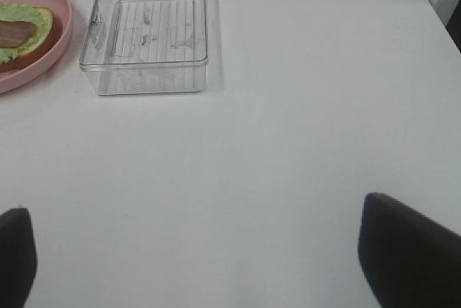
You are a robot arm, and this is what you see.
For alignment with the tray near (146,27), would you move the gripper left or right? My answer: left.
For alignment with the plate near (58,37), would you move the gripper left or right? My answer: left.
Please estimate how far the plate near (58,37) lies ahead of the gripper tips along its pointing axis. 0.416 meters or so.
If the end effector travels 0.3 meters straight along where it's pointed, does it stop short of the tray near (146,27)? yes
